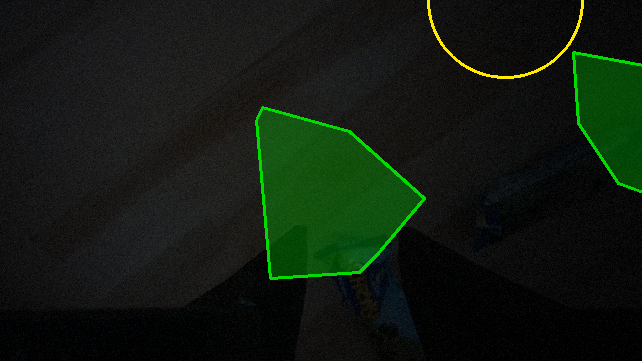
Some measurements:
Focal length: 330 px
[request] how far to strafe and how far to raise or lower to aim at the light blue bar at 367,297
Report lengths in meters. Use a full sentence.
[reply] To point right at the light blue bar at 367,297, I need to shift 0.01 m right and 0.06 m down.
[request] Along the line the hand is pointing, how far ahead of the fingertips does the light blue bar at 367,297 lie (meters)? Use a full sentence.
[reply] Moving straight along its axis, the tool tip reaches the level of the light blue bar at 367,297 after 0.04 m.
